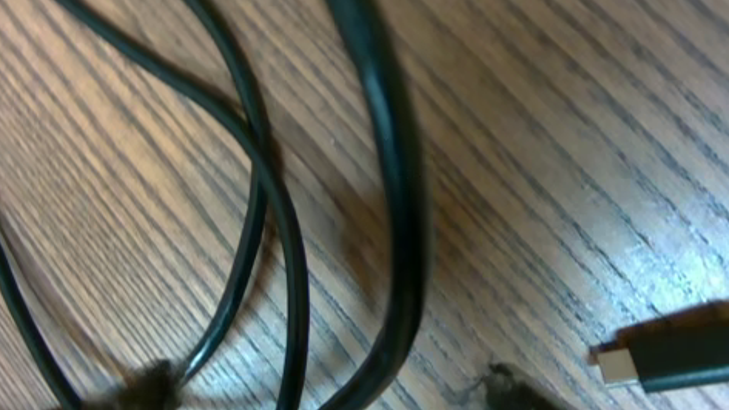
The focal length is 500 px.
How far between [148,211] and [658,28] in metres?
0.135

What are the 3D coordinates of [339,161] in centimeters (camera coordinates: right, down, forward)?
(-0.6, -1.1, 12.8)

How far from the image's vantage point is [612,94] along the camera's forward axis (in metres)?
0.113

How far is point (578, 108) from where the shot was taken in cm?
11.4

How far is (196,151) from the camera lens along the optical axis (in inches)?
5.37

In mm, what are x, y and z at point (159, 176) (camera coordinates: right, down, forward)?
(-58, -8, 139)

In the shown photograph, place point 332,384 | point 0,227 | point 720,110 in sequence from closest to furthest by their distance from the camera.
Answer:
point 720,110 → point 332,384 → point 0,227

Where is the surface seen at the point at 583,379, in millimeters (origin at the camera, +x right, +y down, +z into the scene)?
(51, 41, 119)

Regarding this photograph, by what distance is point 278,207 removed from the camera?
0.125 m

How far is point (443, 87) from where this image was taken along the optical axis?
0.394 feet

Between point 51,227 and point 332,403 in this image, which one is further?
point 51,227

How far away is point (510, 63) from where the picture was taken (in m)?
0.116

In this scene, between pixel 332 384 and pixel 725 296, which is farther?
pixel 332 384

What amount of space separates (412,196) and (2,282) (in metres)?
0.132

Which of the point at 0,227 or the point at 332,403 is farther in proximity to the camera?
the point at 0,227

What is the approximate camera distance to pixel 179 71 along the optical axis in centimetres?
13.5

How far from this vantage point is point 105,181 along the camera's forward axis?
14.4 centimetres

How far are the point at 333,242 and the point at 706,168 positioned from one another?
0.085m

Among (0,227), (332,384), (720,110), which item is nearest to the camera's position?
(720,110)

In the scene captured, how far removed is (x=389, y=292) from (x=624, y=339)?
0.055 m

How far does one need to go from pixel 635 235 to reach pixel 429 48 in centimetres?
6.3

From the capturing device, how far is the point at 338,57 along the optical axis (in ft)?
0.411

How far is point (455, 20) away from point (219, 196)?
7.5 centimetres
